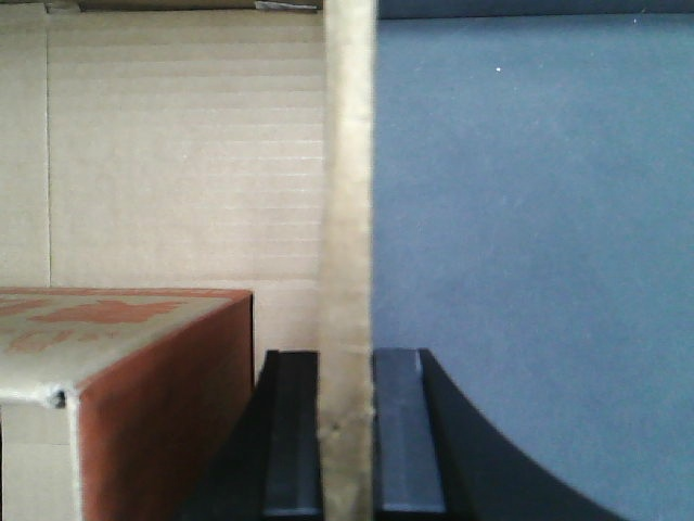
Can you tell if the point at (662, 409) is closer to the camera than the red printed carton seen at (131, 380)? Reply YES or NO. NO
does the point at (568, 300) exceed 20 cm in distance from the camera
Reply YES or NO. YES
